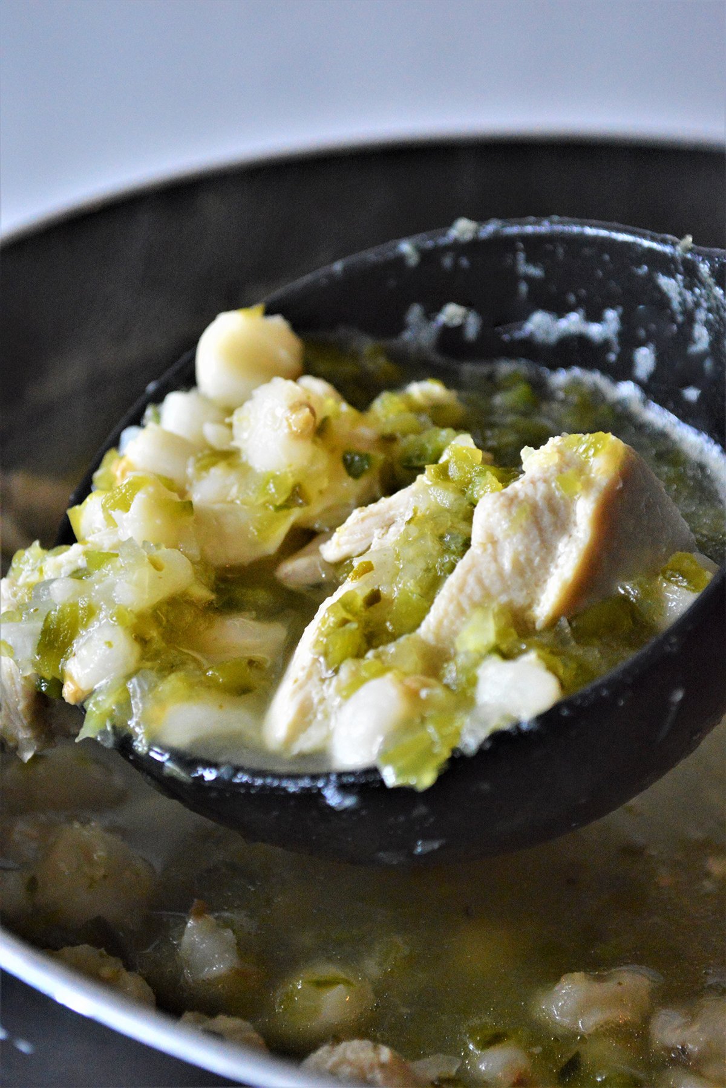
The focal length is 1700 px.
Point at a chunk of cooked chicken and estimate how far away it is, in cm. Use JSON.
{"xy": [370, 587], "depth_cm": 20.7}
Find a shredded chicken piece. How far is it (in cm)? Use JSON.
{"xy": [561, 538], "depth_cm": 20.5}
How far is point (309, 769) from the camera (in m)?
0.197
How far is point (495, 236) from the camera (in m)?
0.263
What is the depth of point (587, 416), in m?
0.258
